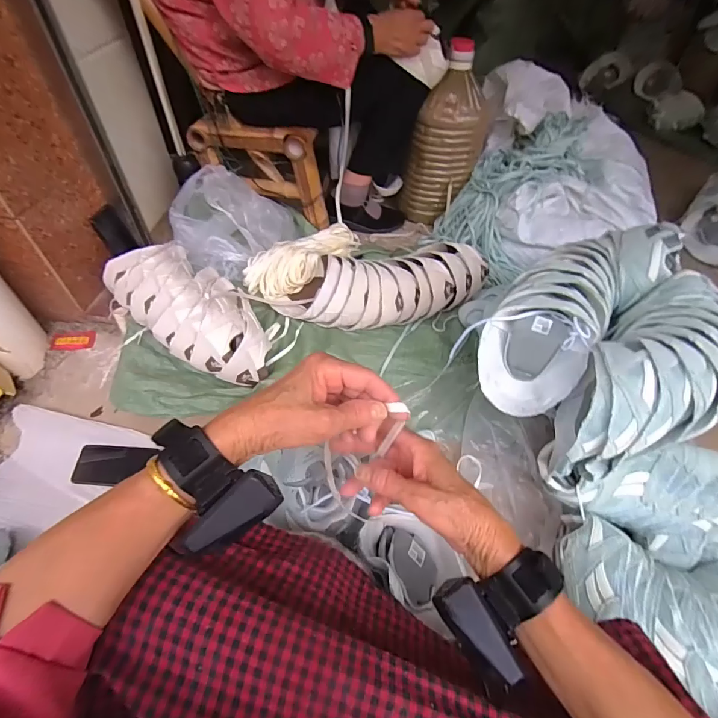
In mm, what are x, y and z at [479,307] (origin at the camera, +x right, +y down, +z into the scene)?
(258, -111, 845)

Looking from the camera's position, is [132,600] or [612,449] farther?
[612,449]

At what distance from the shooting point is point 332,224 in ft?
3.39

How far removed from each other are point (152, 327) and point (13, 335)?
0.32 meters

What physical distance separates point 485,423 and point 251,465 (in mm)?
455

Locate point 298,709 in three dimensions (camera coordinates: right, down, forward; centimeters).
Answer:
(-4.1, 23.8, 26.8)

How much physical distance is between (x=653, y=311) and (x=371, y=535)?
542mm

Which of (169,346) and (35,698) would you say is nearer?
(35,698)

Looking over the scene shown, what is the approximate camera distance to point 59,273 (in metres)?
0.83

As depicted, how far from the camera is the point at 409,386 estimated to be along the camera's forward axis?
822 mm

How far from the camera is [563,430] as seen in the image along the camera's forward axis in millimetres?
651

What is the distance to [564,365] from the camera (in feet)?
2.06

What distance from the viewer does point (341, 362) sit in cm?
32.3

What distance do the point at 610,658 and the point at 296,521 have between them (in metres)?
0.33

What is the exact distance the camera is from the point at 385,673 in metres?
0.28

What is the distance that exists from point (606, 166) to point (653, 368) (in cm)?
72.0

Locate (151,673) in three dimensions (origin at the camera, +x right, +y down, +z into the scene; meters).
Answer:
(-0.141, 0.214, 0.268)

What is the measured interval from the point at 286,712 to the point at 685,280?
75.8cm

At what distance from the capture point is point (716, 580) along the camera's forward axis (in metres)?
0.55

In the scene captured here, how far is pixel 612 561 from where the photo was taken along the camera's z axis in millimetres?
549

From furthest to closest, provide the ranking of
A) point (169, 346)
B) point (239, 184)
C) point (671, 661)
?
point (239, 184) > point (169, 346) > point (671, 661)

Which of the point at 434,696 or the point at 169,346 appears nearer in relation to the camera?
the point at 434,696

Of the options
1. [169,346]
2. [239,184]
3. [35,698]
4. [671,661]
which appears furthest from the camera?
[239,184]
